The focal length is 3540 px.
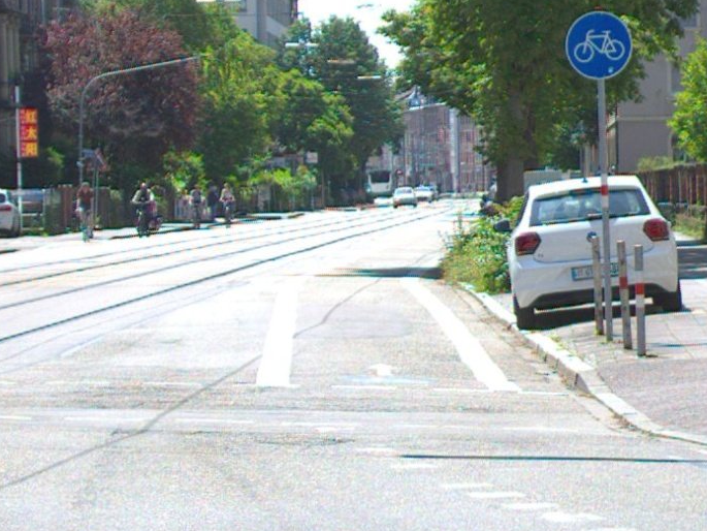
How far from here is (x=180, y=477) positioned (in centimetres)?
1811

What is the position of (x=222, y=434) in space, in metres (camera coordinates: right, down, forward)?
(-0.79, 1.01, 21.42)

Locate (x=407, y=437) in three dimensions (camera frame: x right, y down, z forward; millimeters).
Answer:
(325, 1026, 21275)

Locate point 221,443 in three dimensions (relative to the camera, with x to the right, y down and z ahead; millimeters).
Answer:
(-765, 1021, 20510)

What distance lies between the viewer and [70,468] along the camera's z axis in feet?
61.6

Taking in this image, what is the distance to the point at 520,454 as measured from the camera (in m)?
20.0

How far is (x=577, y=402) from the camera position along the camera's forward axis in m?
25.2

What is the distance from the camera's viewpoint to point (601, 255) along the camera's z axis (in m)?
35.5

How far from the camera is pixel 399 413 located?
77.4 feet

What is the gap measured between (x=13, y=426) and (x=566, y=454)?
3783 millimetres

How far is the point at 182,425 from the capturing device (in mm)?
22173

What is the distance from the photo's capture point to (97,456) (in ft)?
64.0

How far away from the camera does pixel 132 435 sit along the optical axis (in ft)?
69.4
